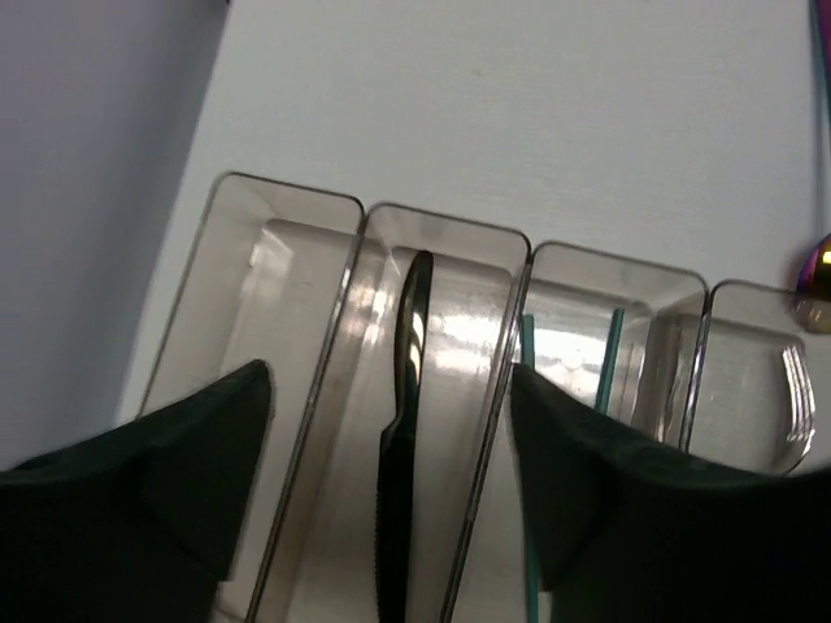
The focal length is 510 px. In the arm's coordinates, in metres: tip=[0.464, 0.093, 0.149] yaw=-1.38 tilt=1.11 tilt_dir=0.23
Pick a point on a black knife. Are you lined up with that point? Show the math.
Black knife: pixel (403, 428)
Where the gripper would land if lowered straight down: (415, 400)
Error right in the picture: about -0.006 m
Error up in the picture: about -0.015 m
Picture right, in the arm's axes = (cos(yaw), sin(yaw)) = (cos(-1.38), sin(-1.38)) = (0.190, -0.982)
Picture up, in the arm's axes = (-sin(yaw), cos(yaw)) = (0.982, 0.190)
Move = error right * picture right + error up * picture up = -0.006 * (0.190, -0.982) + (-0.015) * (0.982, 0.190) = (-0.016, 0.003) m
New position = tip + move = (0.464, 0.093) + (-0.016, 0.003) = (0.448, 0.096) m
Distance to move = sqrt((-0.016)^2 + 0.003^2) = 0.016 m
Lined up (within 0.02 m)? 0.016 < 0.02, so yes
